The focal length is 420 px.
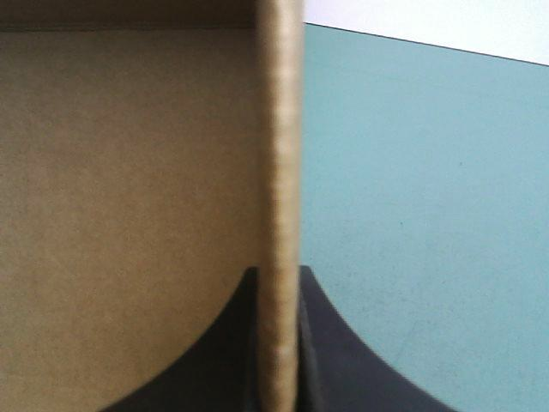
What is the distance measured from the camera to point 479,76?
1.508 feet

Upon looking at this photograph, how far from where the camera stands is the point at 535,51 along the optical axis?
46.6 centimetres

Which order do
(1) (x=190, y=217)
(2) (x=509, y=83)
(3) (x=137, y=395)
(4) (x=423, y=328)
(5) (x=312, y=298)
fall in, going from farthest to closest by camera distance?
(2) (x=509, y=83) → (4) (x=423, y=328) → (1) (x=190, y=217) → (5) (x=312, y=298) → (3) (x=137, y=395)

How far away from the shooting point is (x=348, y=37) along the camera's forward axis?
1.609 feet

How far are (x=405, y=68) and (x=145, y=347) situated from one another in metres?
0.414

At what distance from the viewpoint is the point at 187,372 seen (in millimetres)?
70

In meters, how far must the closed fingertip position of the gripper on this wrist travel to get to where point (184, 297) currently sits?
0.045

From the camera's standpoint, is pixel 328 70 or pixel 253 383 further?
pixel 328 70

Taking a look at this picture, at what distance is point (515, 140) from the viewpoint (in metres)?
0.429

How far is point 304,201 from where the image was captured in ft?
1.368

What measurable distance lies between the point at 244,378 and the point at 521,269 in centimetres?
38.9

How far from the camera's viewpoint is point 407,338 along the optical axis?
0.364m

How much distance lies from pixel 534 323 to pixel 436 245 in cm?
10.0

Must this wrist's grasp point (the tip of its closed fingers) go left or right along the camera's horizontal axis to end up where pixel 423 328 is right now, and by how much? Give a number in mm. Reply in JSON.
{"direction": "right", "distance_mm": 127}

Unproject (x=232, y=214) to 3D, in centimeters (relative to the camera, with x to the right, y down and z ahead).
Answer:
(-1.4, 1.0, 14.7)

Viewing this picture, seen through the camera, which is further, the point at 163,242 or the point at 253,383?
the point at 163,242

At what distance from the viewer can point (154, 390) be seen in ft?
0.209

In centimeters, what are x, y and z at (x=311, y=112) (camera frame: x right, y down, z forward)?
(4.1, -7.9, 45.5)

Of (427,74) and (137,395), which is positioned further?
(427,74)

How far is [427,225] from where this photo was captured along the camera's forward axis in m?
0.401

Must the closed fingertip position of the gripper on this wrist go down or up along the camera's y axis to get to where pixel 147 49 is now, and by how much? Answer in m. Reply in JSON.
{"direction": "up", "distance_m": 0.078}

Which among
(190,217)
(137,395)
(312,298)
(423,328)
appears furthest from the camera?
(423,328)

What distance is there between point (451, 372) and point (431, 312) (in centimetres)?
4.9

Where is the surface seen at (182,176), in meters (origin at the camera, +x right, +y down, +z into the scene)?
(-0.031, -0.003, 0.146)

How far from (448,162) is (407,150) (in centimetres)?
4.0

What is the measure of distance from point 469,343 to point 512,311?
0.048 metres

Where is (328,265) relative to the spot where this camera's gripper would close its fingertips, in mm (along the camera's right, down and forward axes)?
(50, 41, 269)
